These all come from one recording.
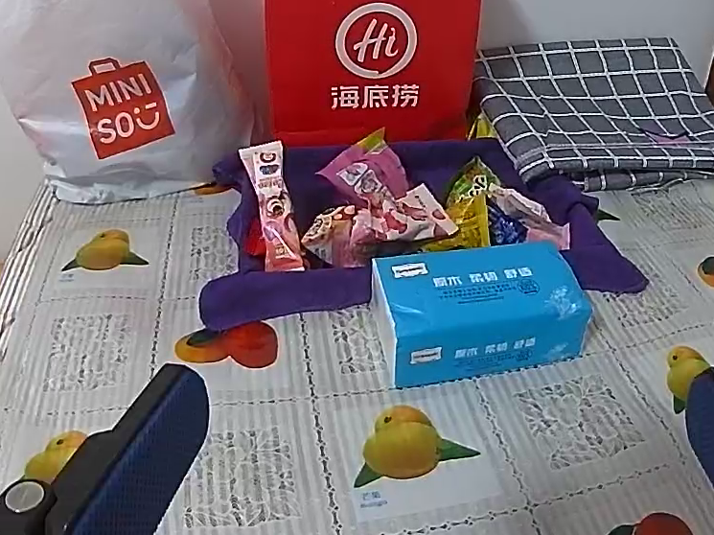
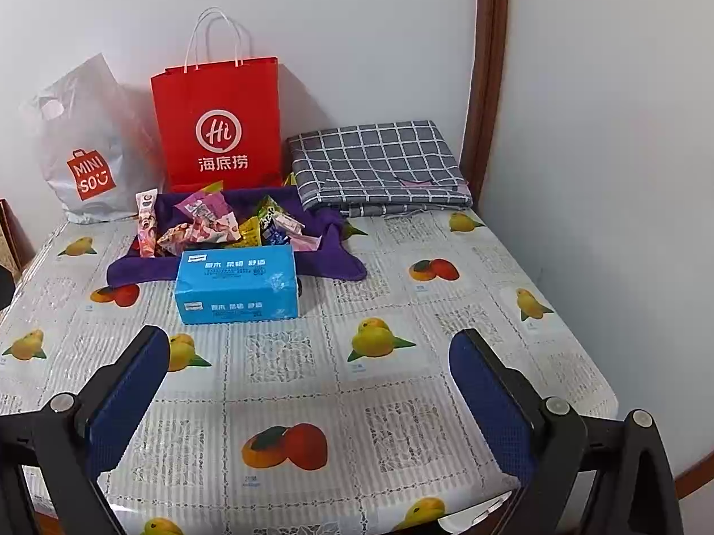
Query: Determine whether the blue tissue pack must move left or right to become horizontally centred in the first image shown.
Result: left
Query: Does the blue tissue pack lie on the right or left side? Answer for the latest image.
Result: left
